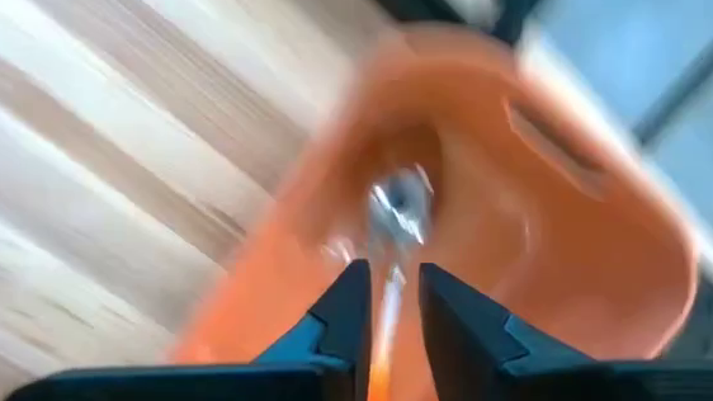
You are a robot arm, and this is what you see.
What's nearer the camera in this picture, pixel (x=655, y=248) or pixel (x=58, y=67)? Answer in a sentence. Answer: Pretty sure it's pixel (x=655, y=248).
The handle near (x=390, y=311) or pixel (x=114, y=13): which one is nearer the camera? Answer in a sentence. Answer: Pixel (x=114, y=13) is the nearer one.
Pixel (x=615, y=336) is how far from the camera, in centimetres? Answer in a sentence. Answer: Its depth is about 14.1 cm.
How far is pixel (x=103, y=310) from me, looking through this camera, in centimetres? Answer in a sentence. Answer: Pixel (x=103, y=310) sits about 20.3 cm away.
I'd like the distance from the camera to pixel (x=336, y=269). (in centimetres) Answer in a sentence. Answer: Pixel (x=336, y=269) sits about 20.9 cm away.
